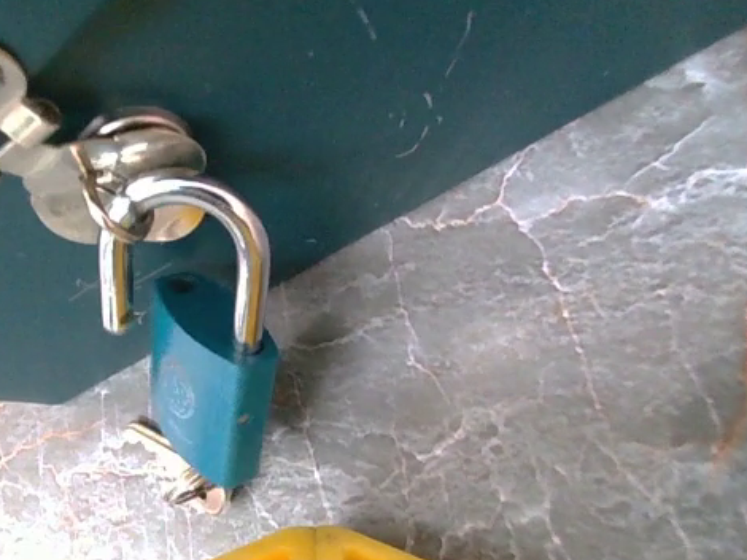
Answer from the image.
Query: With x increasing rightward, is the step dx from the image centre to the shackle located at <255, 263> positive?
(A) no (B) yes
Result: (A)
Query: Treating the image as a 2D array with row 0 at the bottom, is the padlock located at <209, 393> in a lower-numbered row than the shackle located at <255, 263>?
(A) yes (B) no
Result: (A)
